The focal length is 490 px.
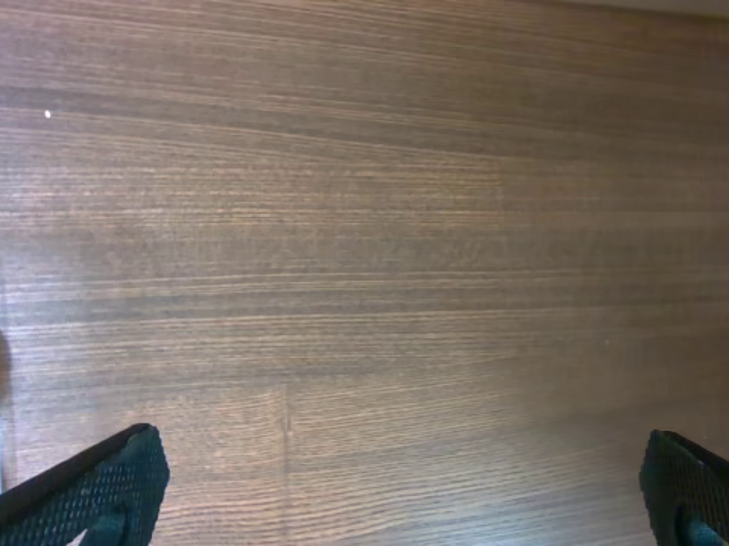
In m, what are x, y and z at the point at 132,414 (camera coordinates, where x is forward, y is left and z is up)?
(0.300, 0.136, -0.084)

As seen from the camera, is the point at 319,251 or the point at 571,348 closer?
the point at 319,251

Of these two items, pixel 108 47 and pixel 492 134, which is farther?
pixel 492 134

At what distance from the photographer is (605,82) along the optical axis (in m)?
0.40

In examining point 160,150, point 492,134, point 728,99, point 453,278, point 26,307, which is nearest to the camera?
point 26,307

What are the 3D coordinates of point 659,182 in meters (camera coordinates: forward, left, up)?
(0.400, -0.253, 0.077)

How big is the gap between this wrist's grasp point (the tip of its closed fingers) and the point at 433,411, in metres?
0.25

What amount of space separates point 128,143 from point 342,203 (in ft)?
0.46

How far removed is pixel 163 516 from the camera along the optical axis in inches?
11.66

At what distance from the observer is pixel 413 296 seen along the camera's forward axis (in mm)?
344

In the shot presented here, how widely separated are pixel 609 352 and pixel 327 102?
0.28m

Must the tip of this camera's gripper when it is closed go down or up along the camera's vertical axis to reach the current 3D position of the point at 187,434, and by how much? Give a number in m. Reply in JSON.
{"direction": "down", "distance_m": 0.063}

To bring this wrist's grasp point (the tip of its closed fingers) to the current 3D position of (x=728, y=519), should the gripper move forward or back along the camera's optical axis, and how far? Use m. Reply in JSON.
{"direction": "back", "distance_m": 0.028}

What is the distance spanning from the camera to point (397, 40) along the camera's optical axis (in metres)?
0.37

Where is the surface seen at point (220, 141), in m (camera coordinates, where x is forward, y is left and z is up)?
(0.332, 0.094, 0.087)

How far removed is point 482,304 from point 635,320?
13.4 centimetres

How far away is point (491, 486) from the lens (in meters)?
0.34

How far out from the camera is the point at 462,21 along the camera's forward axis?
383 mm

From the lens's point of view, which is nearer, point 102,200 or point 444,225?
point 102,200

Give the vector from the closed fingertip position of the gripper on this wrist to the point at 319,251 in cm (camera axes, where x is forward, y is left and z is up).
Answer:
(24.1, 3.7, 4.9)

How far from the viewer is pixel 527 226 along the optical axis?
0.37 metres

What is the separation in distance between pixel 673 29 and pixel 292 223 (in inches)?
15.53

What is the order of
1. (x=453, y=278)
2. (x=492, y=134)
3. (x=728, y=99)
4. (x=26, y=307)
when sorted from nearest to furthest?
(x=26, y=307), (x=453, y=278), (x=492, y=134), (x=728, y=99)

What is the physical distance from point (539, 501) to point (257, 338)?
229 mm

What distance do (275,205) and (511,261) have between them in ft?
0.57

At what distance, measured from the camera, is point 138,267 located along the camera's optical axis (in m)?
0.31

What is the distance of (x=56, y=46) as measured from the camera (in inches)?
12.60
